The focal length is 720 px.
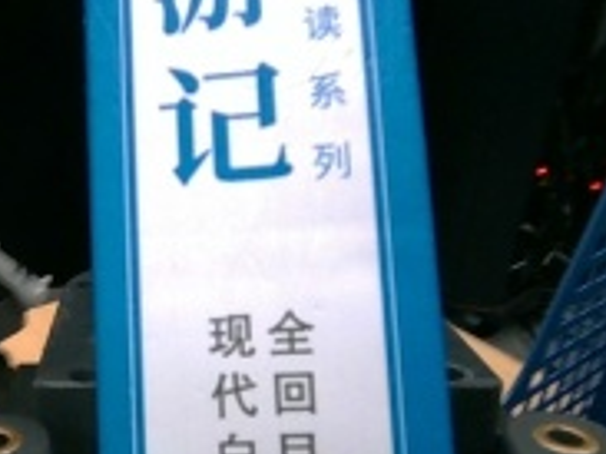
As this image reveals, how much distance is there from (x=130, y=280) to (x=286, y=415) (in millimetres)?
19

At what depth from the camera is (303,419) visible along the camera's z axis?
0.07 metres

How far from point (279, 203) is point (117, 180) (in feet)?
0.05

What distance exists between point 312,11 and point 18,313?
376 mm

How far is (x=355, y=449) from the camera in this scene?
0.219ft

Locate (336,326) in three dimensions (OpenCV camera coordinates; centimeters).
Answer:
(0.3, 0.9, 6.8)

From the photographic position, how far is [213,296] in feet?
0.22

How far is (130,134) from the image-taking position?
0.07m

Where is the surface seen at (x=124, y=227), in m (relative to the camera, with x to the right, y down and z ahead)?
(-0.017, 0.000, 0.068)

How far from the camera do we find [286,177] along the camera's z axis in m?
0.07

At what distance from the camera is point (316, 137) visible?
2.80 inches

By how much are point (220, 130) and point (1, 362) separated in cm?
38.4

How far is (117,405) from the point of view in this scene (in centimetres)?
6.6

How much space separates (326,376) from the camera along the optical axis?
0.222ft

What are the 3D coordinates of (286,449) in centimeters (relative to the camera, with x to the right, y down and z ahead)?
(-0.2, 2.0, 6.6)

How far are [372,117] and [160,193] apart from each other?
0.071ft

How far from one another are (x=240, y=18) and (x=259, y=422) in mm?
39

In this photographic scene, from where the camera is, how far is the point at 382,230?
0.07 metres
